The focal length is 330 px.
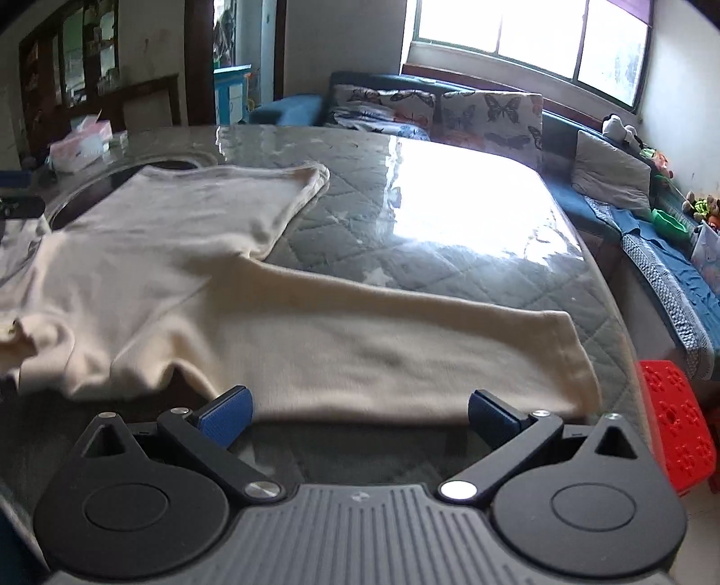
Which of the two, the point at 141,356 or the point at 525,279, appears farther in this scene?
the point at 525,279

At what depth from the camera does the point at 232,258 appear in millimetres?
217

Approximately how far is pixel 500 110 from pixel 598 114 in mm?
1321

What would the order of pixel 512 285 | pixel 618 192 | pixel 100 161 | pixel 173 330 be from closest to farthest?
pixel 173 330 → pixel 512 285 → pixel 100 161 → pixel 618 192

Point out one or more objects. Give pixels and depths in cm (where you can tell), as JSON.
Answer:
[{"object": "tissue box", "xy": [81, 144]}, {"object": "grey quilted glass-covered tabletop", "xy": [451, 216]}, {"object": "cream long-sleeved knit garment", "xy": [278, 315], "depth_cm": 20.4}]

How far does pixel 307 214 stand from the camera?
0.999 ft

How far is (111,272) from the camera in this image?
0.720 feet

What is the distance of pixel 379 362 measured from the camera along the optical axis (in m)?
0.18

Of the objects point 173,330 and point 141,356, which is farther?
point 173,330

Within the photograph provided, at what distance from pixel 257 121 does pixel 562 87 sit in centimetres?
234.2

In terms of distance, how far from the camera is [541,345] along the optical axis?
20.1cm

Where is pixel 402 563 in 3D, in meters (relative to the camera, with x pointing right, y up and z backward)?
(0.006, -0.038, -0.040)

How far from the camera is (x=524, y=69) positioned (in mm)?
1856

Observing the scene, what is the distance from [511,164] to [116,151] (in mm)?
798

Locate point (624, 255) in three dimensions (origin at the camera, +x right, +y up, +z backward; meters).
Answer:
(1.279, 0.276, -1.230)

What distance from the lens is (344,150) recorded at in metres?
0.47

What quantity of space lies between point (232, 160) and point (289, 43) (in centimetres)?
199.1

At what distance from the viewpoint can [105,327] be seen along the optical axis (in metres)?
0.18
